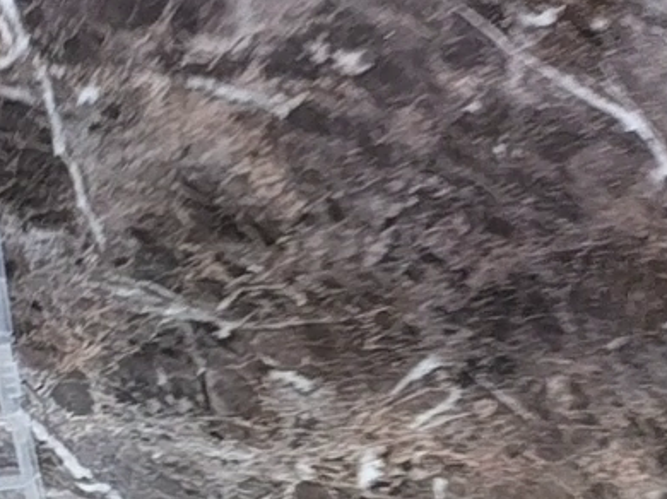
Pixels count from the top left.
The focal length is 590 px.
[request] Given 300 mm, is the spot at (478, 240) nearer the camera than that? (Y/N)
[reply] Y.
[request] Given 470 mm, is the spot at (259, 212) nearer the camera than that? (Y/N)
[reply] Y.
[request] Given 400 mm, is the spot at (401, 383) nearer the camera than that? (Y/N)
[reply] Y.
[request] Given 100 mm, is the spot at (392, 421) nearer the camera than that? (Y/N)
[reply] N.
[request] Given 450 mm, is the spot at (604, 11) nearer the camera than that? (Y/N)
[reply] Y.
